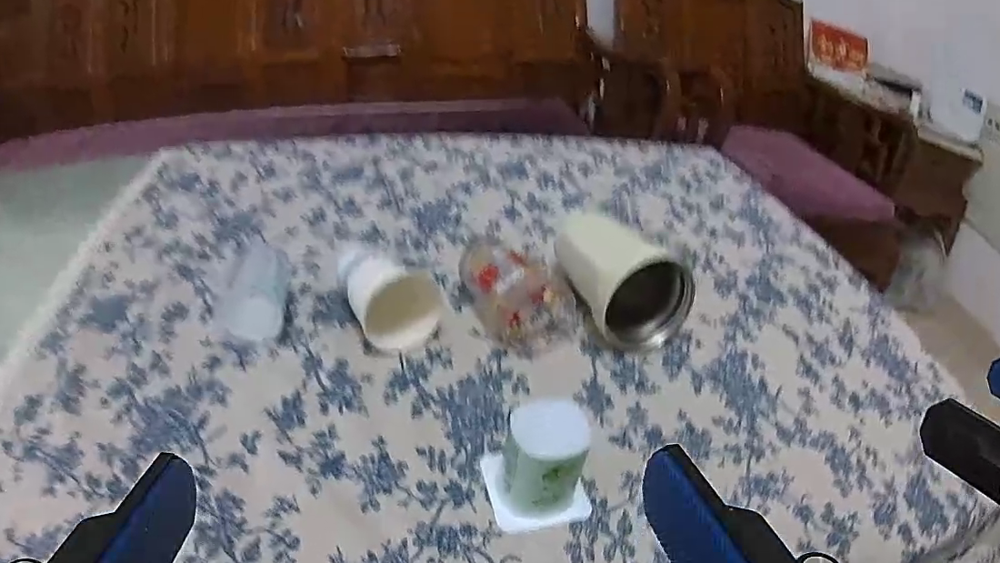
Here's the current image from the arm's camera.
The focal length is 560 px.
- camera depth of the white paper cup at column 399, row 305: 0.447m
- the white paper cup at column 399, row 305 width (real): 0.067m
